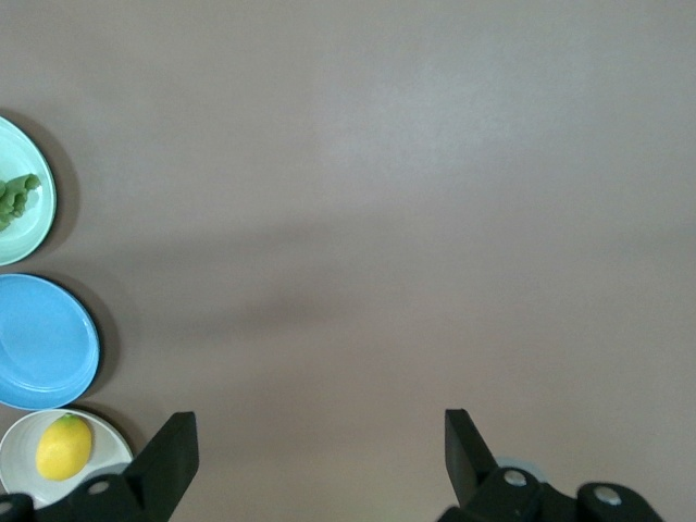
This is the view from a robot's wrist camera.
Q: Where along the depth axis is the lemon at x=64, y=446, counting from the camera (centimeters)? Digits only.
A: 57.0
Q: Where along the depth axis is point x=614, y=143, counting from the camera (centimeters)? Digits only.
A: 51.3
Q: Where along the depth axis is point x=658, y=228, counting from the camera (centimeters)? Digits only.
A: 53.3
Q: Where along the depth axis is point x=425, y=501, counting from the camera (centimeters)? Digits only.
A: 62.8
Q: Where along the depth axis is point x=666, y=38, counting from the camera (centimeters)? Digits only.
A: 48.7
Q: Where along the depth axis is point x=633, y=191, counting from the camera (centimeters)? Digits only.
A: 52.4
